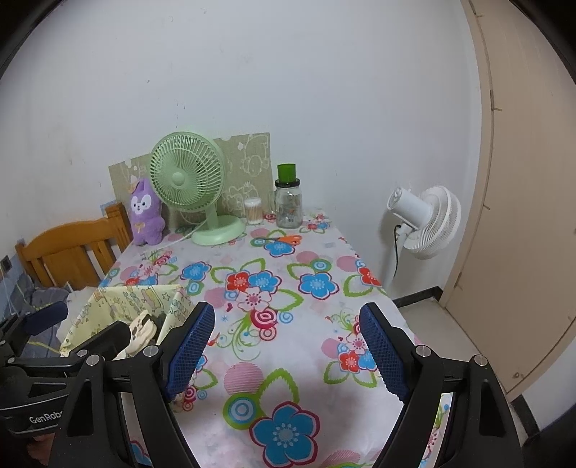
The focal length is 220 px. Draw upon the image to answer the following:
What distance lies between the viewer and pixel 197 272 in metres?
0.50

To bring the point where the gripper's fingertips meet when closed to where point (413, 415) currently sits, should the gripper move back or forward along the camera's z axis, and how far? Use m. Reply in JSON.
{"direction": "back", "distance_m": 0.085}

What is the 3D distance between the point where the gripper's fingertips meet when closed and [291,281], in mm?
325

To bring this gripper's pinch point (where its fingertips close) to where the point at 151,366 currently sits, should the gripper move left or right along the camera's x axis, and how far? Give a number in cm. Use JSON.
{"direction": "left", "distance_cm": 5.0}

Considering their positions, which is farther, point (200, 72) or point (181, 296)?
point (200, 72)

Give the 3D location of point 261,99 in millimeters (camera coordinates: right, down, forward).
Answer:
(-76, -459, 580)

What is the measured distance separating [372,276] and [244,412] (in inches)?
14.21

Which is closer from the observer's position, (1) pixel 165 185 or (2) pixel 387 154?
(1) pixel 165 185

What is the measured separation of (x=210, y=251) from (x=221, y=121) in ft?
1.33

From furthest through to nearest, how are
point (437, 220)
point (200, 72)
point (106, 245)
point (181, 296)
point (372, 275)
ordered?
point (106, 245) → point (437, 220) → point (200, 72) → point (372, 275) → point (181, 296)

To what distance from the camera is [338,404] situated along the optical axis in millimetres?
227

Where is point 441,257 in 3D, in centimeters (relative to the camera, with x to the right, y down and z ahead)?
(91.2, 6.6, 106.6)

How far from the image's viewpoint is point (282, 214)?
2.094 feet

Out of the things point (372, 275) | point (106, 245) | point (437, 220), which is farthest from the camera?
point (106, 245)

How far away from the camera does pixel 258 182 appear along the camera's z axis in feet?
2.36

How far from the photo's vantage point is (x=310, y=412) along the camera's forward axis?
0.22 m

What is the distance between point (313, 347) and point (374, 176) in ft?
2.25

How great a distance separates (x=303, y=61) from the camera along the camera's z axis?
1.716 ft

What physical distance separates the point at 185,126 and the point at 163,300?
553mm

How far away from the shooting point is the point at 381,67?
1.786 feet

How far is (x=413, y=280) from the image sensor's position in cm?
113.0

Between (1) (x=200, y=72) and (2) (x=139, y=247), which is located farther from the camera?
(2) (x=139, y=247)

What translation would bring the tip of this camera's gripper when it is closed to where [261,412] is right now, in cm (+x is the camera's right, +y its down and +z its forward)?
(-3.2, 17.6, 9.6)

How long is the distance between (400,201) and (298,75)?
20.97 inches

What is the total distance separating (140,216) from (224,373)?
56.1 centimetres

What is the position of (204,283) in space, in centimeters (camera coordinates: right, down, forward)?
(-17.9, 8.0, 46.1)

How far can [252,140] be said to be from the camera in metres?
0.65
